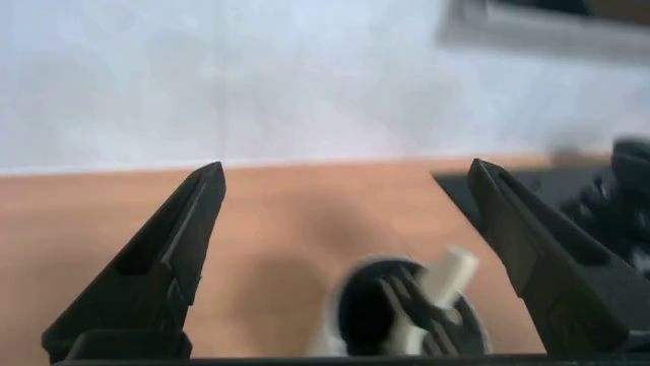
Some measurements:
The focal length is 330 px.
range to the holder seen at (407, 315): 0.316m
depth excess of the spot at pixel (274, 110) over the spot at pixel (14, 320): 0.280m
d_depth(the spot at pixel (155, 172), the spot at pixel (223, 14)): 0.129m
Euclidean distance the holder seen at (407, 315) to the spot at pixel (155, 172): 0.569m
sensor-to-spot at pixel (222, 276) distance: 0.525m
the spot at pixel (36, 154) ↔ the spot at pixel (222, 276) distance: 0.413m
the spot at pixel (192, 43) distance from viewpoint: 0.548m
